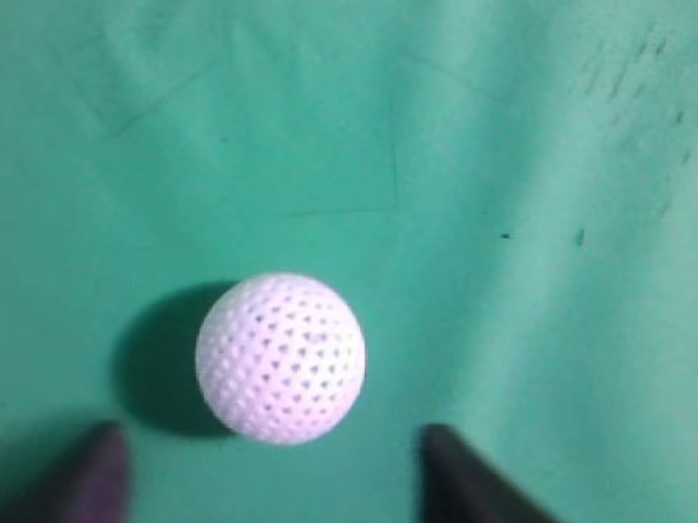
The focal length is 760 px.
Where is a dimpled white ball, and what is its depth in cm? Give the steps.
Location: (279, 349)
Opposite edges: (281, 274), (281, 444)
Apparent span = 444 - 274 = 170 px
Physical span ≈ 3.7 cm
Distance from the camera = focal length * physical span / apparent span = 760 * 3.7 / 170 = 16.5 cm
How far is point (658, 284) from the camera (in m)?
0.204
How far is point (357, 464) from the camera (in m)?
0.208
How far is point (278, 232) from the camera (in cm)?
20.3
